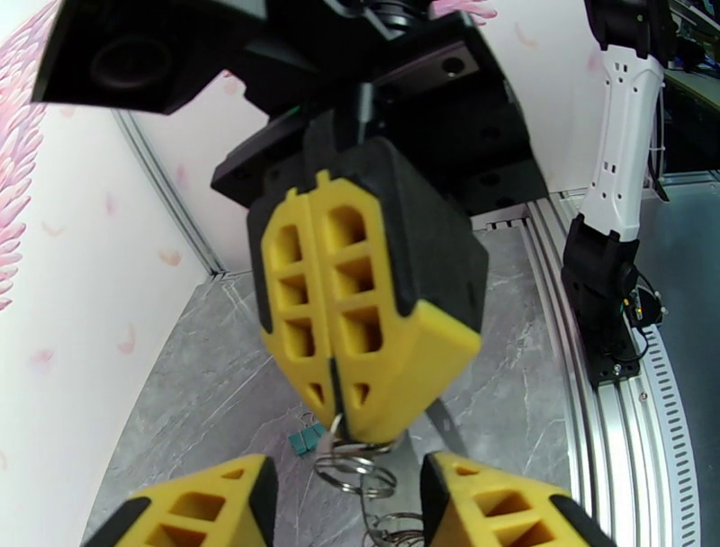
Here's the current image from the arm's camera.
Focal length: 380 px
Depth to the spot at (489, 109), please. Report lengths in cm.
Its depth is about 9.2 cm.
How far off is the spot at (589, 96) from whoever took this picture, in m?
Depth: 0.496 m.
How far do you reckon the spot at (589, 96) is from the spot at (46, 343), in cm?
I'd say 103.4 cm.
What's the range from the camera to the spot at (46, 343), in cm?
It's 46.4 cm away.
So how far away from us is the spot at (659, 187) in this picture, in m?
Around 0.483 m.
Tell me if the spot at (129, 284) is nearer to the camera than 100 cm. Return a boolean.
True
